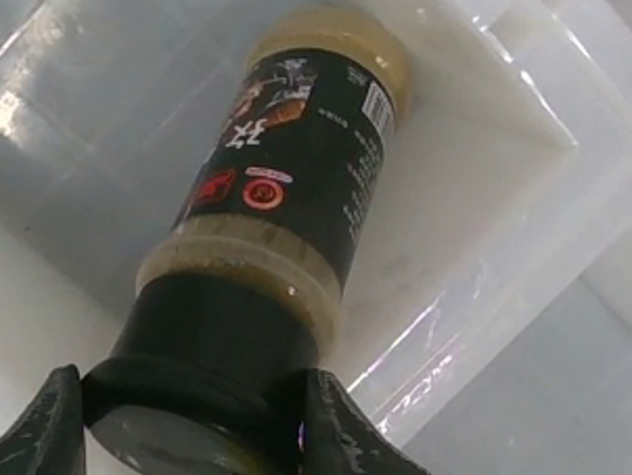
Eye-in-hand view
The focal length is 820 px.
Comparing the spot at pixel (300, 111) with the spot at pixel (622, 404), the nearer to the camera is the spot at pixel (300, 111).
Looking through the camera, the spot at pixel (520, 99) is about 0.155 m away.
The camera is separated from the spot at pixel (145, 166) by 0.213 m.
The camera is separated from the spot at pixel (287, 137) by 0.165 m.
